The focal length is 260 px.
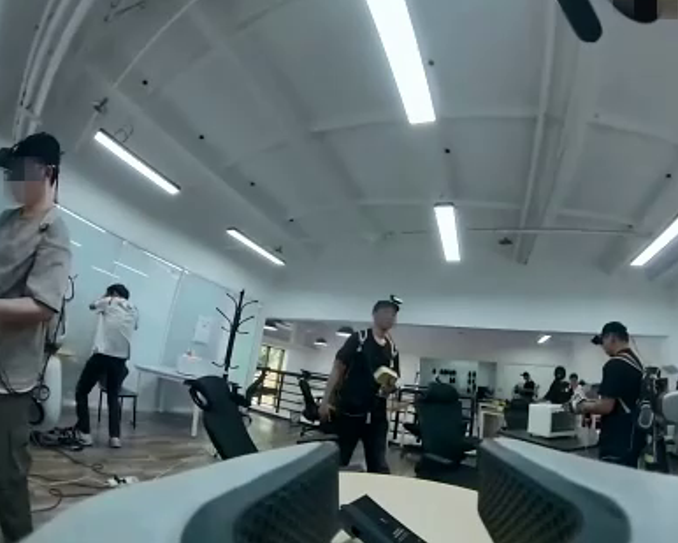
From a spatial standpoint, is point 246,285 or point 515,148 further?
point 246,285

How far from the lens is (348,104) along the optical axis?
2714mm

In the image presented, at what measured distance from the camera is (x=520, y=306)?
12.078ft

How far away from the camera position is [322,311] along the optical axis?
5370mm

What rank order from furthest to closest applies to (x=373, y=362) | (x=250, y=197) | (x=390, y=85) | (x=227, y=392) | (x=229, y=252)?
(x=229, y=252) → (x=250, y=197) → (x=390, y=85) → (x=373, y=362) → (x=227, y=392)

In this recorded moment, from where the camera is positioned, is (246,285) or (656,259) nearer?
(656,259)

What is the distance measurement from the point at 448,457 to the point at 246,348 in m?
4.730

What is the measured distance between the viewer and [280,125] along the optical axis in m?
3.140

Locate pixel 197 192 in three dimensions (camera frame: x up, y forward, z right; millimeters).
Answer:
(1342, 4442, -2382)

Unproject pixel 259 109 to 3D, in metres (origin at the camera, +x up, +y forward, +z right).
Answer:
(1.873, 3.007, -0.987)

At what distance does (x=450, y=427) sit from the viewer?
1782mm

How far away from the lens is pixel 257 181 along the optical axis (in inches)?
168.98

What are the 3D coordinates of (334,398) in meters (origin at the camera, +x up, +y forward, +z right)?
(-0.951, 1.897, -0.066)

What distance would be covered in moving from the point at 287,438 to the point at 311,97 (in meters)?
4.525

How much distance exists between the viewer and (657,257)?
2455 mm

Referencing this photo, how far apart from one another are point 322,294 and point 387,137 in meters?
3.375

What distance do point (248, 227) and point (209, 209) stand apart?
30.74 inches

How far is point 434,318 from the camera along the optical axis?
4299 mm

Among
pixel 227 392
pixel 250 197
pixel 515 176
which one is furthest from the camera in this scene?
pixel 250 197

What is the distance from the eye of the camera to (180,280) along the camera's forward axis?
4.470 m

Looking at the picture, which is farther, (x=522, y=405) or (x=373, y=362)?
(x=522, y=405)

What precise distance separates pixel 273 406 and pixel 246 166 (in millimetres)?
4619

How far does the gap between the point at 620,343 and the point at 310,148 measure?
151.22 inches
